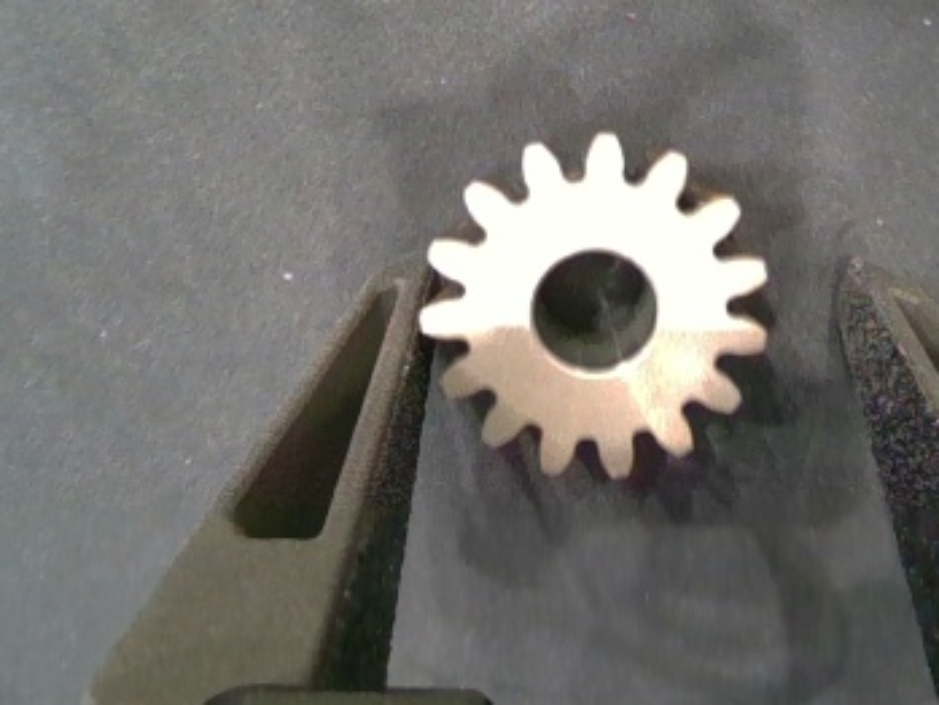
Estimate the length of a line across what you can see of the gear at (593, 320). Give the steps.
True size: about 3.7 cm
Edge pixels: (584, 440), (608, 136)
Apparent size = sqrt((608 - 584)^2 + (440 - 136)^2) = 305 px
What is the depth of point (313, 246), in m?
0.130
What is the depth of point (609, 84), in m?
0.125
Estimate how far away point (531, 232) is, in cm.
10.6
